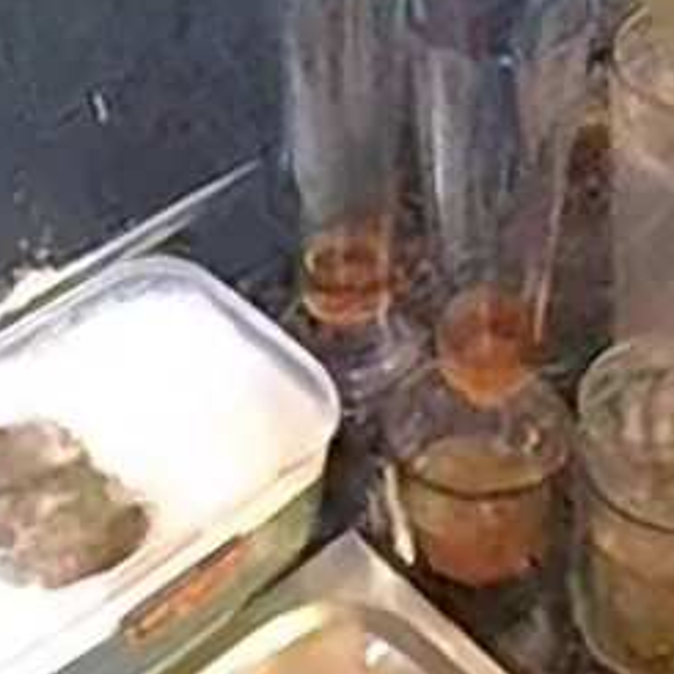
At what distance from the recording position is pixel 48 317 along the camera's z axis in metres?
0.76

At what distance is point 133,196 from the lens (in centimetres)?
76.7

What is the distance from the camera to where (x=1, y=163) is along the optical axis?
71.2 centimetres

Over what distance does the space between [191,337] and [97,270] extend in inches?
2.16

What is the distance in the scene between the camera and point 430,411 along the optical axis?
77.2 cm

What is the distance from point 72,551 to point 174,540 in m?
0.05

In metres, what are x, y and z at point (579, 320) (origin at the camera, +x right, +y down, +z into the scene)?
(0.103, -0.007, 0.748)

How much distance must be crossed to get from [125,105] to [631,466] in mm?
256

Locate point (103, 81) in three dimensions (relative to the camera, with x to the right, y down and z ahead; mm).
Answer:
(-96, -105, 721)

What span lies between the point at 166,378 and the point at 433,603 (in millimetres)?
145

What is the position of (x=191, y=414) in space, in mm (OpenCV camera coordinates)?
(-60, 32, 725)

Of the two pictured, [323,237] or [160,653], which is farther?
[323,237]

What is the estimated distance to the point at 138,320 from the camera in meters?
0.75

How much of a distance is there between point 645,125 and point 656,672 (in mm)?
225

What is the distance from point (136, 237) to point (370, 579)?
0.608 feet

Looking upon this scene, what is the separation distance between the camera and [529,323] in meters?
0.76

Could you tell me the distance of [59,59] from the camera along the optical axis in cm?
70.1

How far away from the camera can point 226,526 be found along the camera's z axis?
682mm

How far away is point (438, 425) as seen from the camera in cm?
76.8
